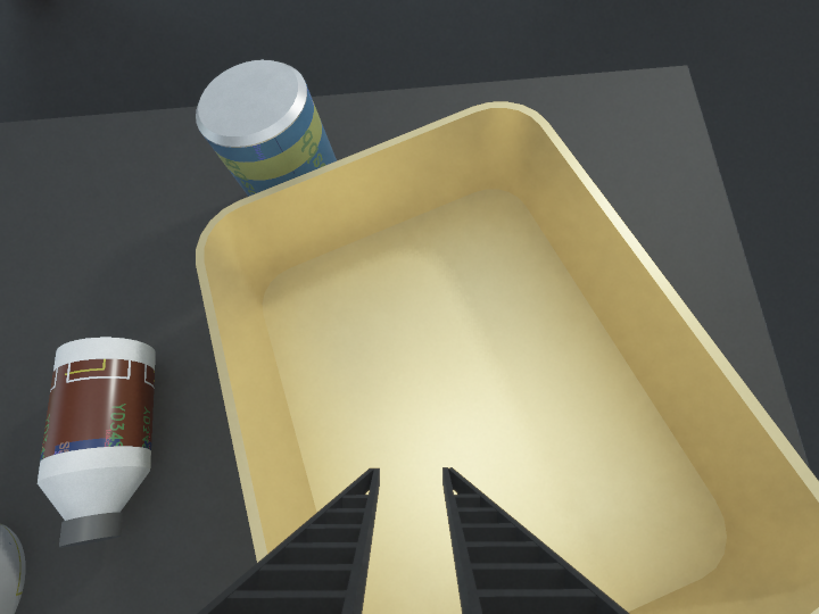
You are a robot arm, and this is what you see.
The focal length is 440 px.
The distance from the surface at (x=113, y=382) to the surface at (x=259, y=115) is 192 mm.
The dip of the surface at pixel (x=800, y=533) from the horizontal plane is 90 deg.
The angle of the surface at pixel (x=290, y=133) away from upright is 1 deg.
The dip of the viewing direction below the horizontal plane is 66 deg.
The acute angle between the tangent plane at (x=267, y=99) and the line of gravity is 90 deg.
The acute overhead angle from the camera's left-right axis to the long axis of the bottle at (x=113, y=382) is 78 deg.
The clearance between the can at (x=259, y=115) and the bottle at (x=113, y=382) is 126 mm.
